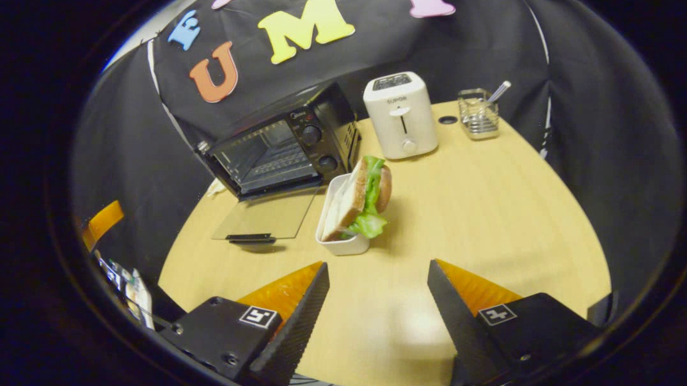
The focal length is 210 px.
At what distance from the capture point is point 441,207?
0.966ft

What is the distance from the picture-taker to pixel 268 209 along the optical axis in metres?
0.493

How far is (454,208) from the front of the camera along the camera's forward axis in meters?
0.282

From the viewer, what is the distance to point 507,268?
0.174 metres

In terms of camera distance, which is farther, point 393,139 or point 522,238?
point 393,139

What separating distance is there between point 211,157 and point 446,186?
0.546 meters

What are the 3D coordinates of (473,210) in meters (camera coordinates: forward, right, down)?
(0.262, 0.196, 0.033)

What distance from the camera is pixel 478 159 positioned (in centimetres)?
32.9

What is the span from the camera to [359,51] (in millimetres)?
559

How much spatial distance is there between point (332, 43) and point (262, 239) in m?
0.750

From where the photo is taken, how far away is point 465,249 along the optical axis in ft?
0.742

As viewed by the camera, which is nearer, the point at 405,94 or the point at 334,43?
the point at 405,94

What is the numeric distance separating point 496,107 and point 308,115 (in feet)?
1.243

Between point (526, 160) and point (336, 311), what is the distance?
0.446 m

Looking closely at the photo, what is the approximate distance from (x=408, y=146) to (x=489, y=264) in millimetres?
291

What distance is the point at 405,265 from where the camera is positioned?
251mm

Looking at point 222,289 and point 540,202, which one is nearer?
point 540,202

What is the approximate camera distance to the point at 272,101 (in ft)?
2.536

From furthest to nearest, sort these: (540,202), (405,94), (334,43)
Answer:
(334,43) → (405,94) → (540,202)

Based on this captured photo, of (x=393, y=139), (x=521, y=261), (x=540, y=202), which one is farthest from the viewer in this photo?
(x=393, y=139)

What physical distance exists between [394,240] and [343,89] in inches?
26.03

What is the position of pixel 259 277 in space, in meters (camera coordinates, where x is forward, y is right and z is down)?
(0.340, -0.169, 0.186)

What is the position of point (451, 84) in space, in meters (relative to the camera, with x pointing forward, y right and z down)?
(0.559, 0.379, -0.451)
